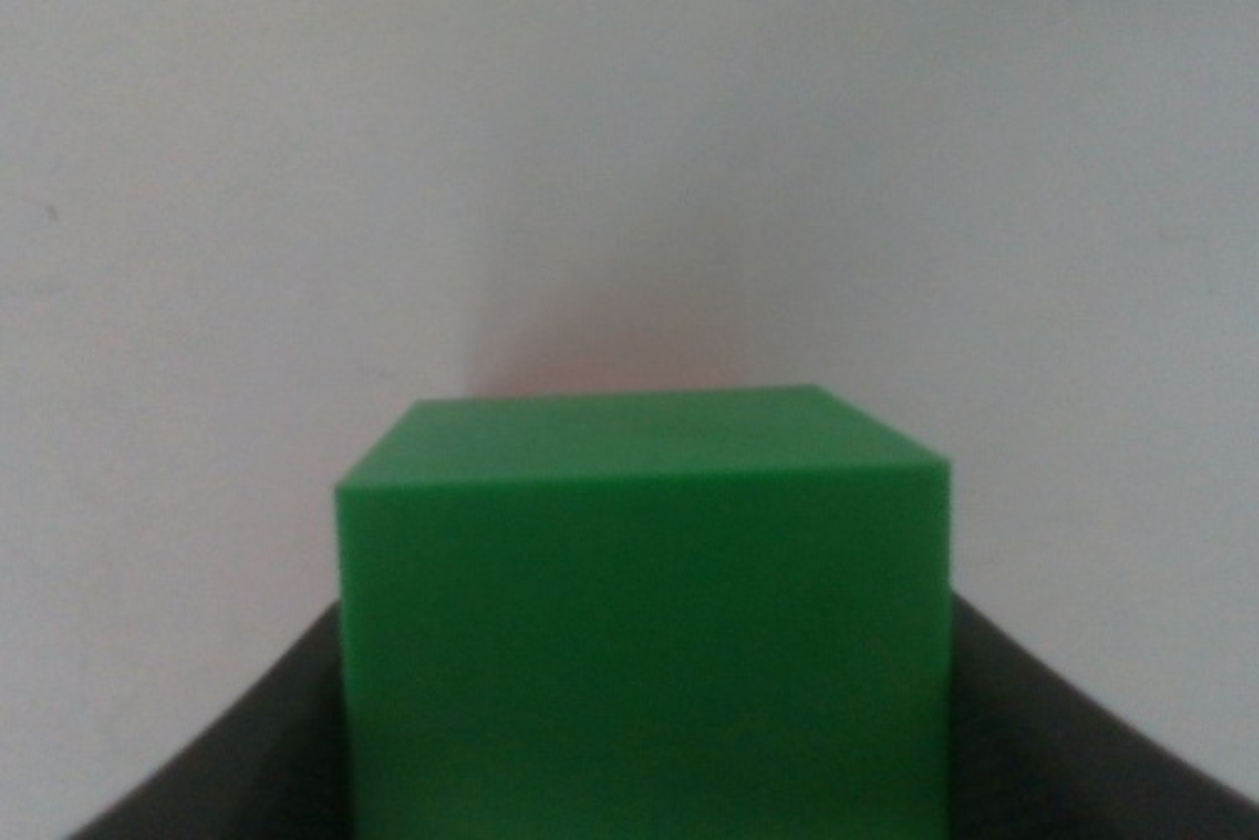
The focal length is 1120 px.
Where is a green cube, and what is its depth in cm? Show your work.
Pixel: (645, 566)
Edge pixels: (343, 613), (947, 613)
Span in pixels = 947 - 343 = 604 px
Physical span ~ 5.5 cm
Depth = focal length * physical span / span in pixels = 1120 * 5.5 / 604 = 10.2 cm
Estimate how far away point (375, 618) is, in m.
0.099
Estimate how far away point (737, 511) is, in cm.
10.2
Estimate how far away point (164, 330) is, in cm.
18.6
